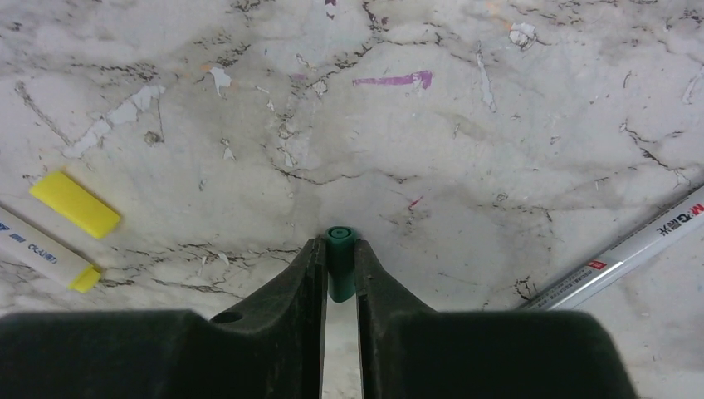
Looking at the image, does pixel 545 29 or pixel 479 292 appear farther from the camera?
pixel 479 292

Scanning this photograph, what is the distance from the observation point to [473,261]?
15.1 cm

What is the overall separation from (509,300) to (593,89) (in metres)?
0.091

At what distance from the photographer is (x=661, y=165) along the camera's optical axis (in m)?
0.128

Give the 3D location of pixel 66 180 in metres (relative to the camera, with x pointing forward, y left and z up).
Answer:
(0.145, 0.117, 0.009)

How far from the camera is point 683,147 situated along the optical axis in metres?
0.124

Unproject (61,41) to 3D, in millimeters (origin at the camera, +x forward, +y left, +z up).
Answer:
(124, 102, 56)

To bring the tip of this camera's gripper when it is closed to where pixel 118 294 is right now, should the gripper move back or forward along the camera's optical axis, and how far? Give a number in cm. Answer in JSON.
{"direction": "forward", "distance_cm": 2.5}

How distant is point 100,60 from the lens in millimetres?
126

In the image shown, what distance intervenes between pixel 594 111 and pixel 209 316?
0.603 ft

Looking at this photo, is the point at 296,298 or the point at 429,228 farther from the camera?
the point at 429,228

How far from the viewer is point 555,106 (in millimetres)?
122

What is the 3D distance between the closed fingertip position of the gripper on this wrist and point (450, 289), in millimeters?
52

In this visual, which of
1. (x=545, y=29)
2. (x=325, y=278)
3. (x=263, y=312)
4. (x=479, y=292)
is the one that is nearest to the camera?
(x=263, y=312)

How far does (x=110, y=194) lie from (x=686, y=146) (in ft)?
0.723

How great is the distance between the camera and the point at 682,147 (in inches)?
4.89

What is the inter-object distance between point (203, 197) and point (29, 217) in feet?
0.277

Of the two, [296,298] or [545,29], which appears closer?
[296,298]

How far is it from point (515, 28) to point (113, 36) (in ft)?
0.438

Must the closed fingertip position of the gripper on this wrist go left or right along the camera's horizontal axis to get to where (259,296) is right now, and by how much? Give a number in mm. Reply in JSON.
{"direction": "left", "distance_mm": 18}

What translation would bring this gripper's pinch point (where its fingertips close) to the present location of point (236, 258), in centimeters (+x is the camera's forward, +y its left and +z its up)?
(1.0, 4.7, -0.6)

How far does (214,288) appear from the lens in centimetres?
16.8

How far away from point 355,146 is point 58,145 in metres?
0.119

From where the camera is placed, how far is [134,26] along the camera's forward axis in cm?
12.0

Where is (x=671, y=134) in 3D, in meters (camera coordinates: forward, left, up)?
(0.123, -0.109, 0.023)

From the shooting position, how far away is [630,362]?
0.169 m

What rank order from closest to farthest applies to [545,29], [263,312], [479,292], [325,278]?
[263,312] < [545,29] < [325,278] < [479,292]
